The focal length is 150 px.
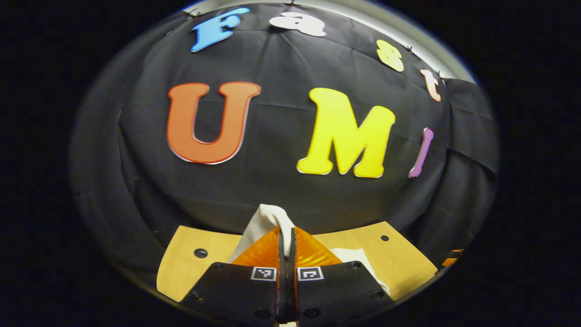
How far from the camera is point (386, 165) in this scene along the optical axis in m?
0.505

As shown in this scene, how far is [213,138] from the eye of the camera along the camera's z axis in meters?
0.397

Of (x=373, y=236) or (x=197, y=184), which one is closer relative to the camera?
(x=197, y=184)

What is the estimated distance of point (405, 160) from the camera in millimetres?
508

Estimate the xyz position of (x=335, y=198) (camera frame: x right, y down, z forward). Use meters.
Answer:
(0.171, 0.134, 0.514)

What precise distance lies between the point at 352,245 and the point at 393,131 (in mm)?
577

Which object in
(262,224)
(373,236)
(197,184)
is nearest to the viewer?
(262,224)

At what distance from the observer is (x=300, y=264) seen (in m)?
0.072

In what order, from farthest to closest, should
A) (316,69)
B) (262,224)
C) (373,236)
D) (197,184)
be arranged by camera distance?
1. (373,236)
2. (197,184)
3. (316,69)
4. (262,224)

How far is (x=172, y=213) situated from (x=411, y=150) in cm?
113.0

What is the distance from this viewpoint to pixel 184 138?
376 millimetres

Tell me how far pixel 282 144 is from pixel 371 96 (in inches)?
14.90

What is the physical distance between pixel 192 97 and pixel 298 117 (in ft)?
1.175

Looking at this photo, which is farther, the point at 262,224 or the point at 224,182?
the point at 224,182

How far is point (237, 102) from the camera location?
1.232ft

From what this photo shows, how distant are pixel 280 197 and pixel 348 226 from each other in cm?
38.8

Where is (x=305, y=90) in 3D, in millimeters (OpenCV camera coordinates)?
(47, -260, 378)

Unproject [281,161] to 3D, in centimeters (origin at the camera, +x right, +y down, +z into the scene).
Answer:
(-2.4, -2.1, 44.0)

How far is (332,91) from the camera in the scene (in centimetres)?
38.1

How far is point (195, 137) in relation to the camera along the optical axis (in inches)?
15.06

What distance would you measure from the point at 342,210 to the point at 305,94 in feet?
1.681

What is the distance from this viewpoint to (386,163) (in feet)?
1.651

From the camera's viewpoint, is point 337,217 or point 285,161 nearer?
point 285,161
